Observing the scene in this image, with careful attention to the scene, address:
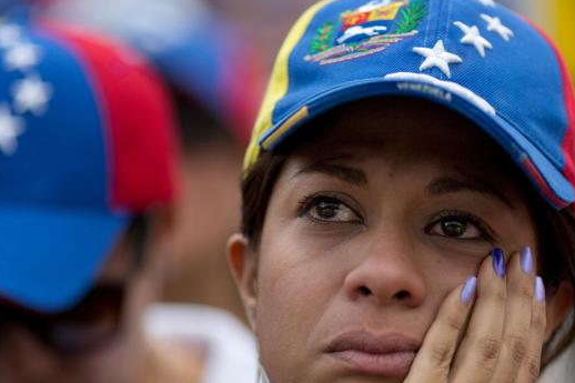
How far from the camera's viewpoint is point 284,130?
8.42 feet

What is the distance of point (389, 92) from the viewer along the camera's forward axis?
2.47m

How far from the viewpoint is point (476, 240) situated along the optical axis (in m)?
2.54

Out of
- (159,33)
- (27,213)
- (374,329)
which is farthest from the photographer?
(159,33)

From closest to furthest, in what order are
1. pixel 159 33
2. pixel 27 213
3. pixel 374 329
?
pixel 374 329, pixel 27 213, pixel 159 33

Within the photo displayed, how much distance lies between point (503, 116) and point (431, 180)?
0.50ft

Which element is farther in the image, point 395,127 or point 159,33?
point 159,33

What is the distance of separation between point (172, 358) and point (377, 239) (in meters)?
1.92

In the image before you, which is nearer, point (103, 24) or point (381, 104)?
point (381, 104)

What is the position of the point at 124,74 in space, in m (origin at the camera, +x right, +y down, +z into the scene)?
(-0.41, -0.29, 3.99)

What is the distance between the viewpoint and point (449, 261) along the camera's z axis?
2.51 m

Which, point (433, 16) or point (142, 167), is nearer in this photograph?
point (433, 16)

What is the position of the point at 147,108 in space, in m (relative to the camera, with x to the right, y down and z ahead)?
(-0.35, -0.21, 3.98)

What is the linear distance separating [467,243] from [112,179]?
1.46 metres

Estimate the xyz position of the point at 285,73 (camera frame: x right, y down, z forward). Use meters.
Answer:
(0.00, -0.20, 2.70)

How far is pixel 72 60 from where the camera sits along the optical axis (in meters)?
3.91

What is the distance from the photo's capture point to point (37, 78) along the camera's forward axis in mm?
3829

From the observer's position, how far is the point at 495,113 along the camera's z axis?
8.14ft

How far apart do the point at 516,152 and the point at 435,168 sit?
14cm

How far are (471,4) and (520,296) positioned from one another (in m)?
0.51

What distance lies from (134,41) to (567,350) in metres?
3.29

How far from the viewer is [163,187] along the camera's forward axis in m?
3.95

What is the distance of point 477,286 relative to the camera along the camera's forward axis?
251 cm
